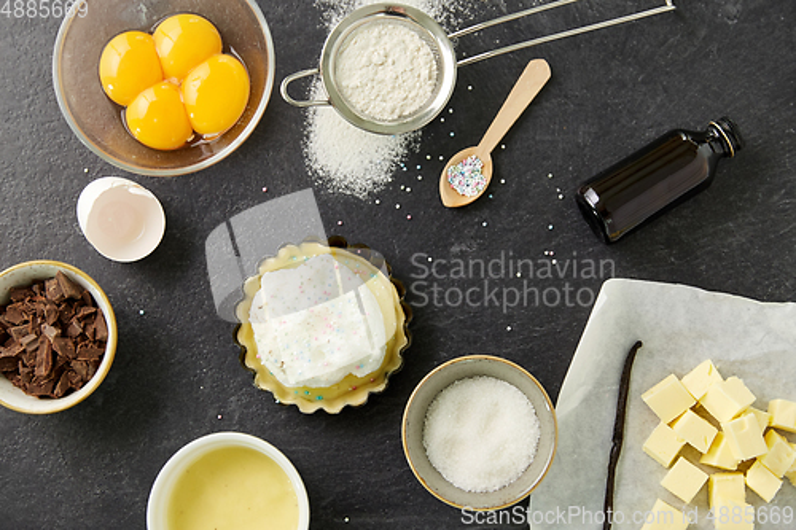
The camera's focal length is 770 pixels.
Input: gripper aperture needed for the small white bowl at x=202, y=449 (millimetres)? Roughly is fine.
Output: approximately 77 mm
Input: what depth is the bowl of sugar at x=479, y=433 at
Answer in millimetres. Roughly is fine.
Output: approximately 441 mm
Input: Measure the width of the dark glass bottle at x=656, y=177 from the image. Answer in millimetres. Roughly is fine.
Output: approximately 38 mm
